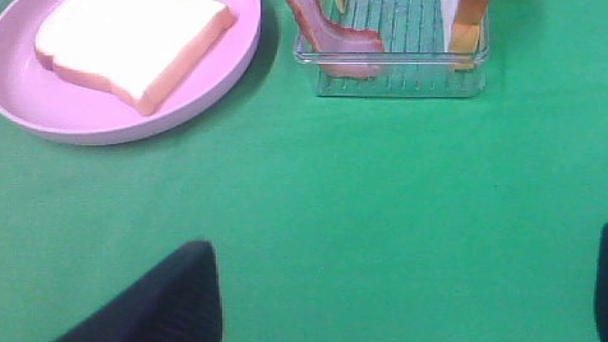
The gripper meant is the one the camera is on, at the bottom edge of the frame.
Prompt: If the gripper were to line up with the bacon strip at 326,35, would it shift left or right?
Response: Left.

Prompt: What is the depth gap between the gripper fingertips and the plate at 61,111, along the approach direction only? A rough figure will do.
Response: 34 centimeters.

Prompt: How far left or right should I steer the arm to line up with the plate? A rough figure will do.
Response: Left by 24 centimeters.

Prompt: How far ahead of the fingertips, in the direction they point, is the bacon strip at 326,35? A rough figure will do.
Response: 36 centimeters.

